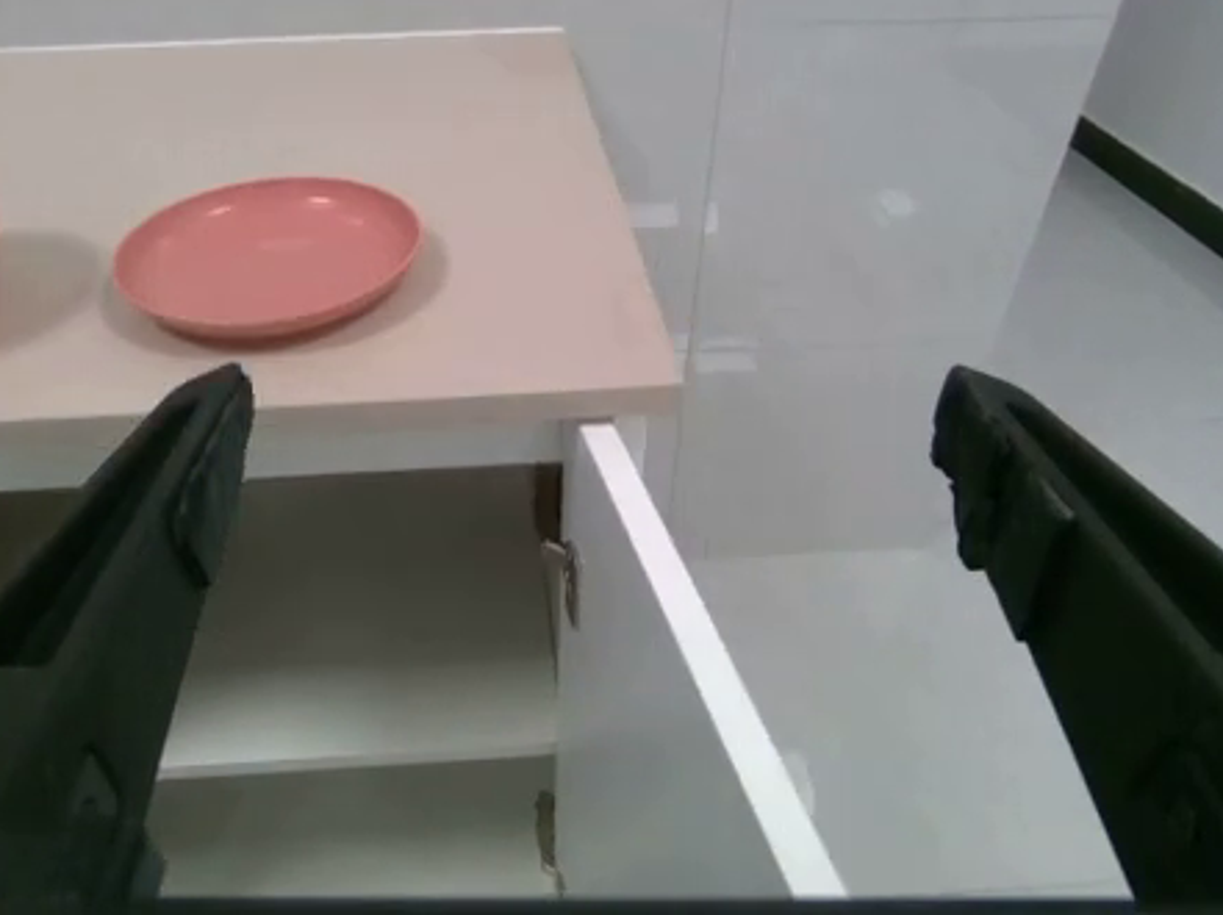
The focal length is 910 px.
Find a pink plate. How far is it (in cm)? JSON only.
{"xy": [267, 259], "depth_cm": 53.6}
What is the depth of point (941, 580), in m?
1.259
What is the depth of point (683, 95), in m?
0.951
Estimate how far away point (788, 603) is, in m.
1.247
